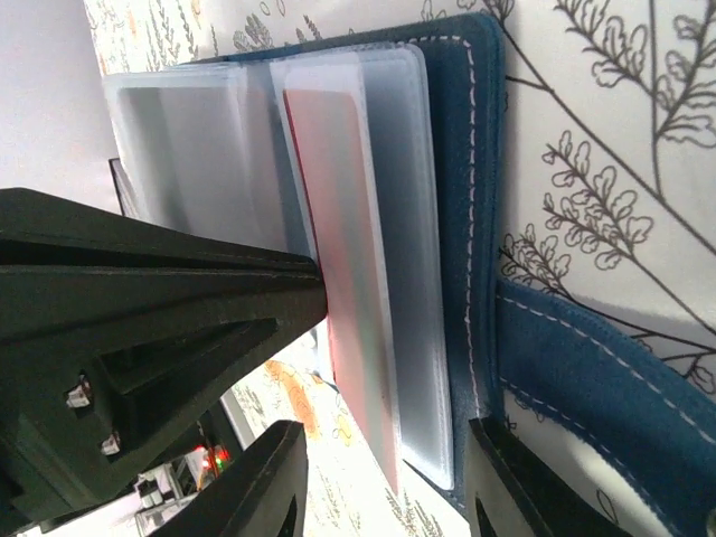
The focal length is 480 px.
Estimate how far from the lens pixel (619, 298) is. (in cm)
6.4 cm
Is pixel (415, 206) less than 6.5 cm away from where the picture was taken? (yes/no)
No
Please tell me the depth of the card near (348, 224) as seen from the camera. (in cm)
10.3 cm
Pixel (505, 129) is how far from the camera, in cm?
7.2 cm
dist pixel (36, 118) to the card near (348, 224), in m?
0.531 m
